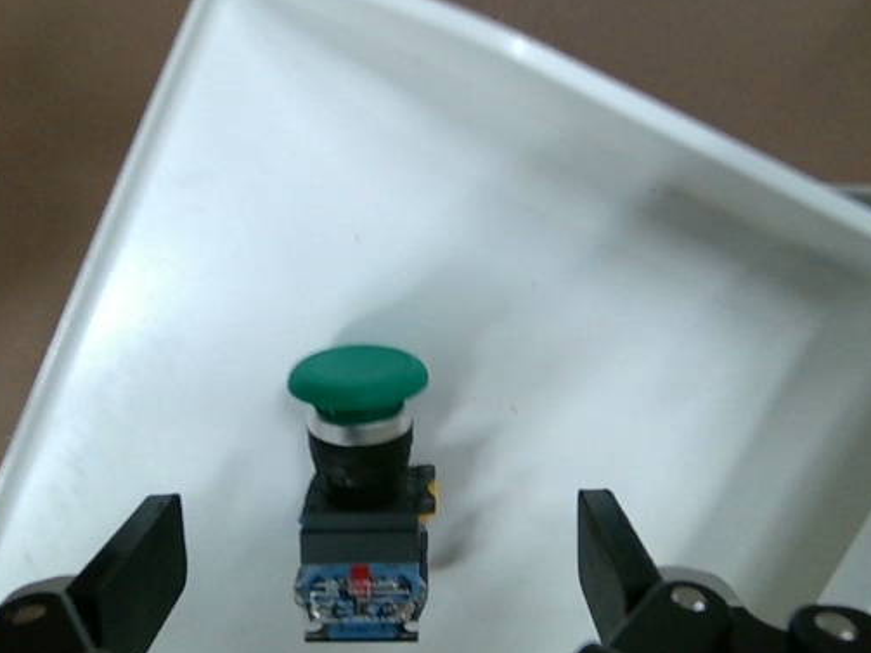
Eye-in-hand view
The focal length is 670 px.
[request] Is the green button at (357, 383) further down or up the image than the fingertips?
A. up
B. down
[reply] A
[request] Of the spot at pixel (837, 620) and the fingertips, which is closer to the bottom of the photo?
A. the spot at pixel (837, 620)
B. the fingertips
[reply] A
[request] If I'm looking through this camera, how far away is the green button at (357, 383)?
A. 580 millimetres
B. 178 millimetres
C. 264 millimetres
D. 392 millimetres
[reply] B
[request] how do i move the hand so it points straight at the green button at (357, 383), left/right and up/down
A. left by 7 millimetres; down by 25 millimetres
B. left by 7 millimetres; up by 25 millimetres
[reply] B
